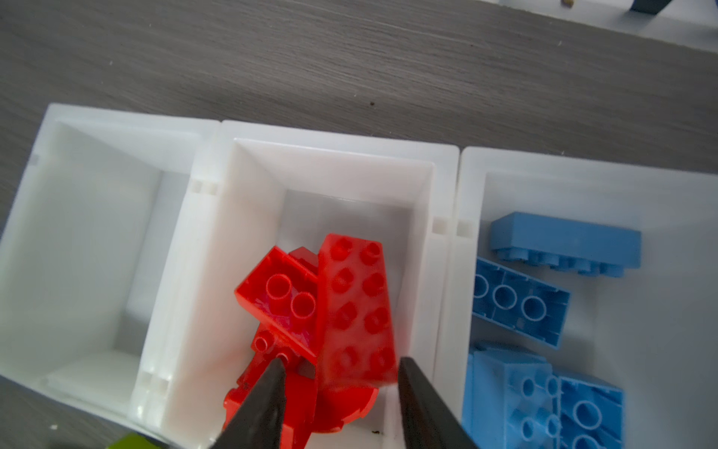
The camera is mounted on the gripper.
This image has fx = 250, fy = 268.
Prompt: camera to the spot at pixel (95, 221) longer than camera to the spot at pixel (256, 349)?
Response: Yes

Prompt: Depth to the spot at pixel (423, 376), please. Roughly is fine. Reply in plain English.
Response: Close to 8 centimeters.

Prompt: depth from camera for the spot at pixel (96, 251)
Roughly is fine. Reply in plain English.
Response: Somewhere near 18 centimeters.

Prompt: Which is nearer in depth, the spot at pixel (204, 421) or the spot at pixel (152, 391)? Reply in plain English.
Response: The spot at pixel (152, 391) is nearer.

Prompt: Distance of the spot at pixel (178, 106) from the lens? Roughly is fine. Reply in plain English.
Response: Depth: 24 centimeters.

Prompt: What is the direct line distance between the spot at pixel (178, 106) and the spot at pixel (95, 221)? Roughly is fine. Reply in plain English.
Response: It comes to 12 centimeters.

